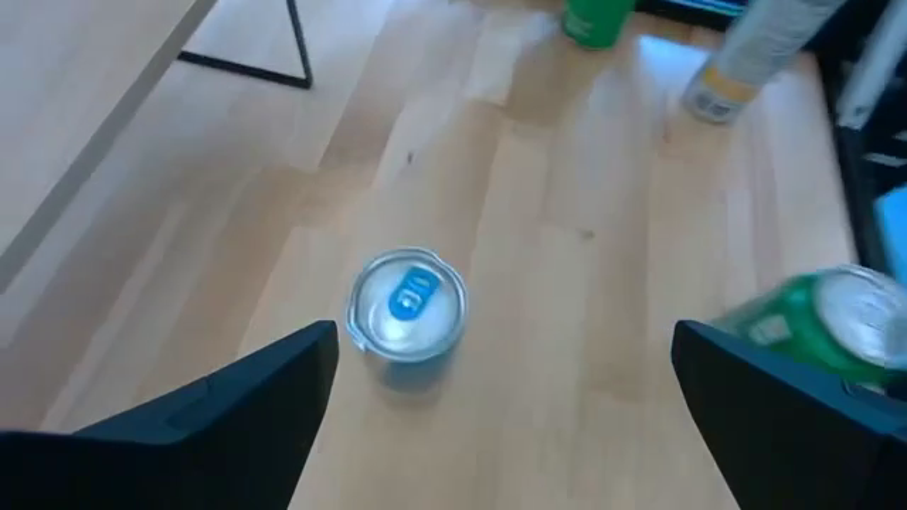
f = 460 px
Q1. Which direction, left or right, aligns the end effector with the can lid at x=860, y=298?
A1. right

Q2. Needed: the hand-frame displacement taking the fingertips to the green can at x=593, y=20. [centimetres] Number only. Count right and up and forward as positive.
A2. 12.1, 12.3, 40.4

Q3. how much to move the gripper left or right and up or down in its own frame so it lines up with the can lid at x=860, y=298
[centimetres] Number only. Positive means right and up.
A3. 19.5, -4.2

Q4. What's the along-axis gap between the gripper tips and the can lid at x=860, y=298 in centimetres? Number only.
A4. 11.5

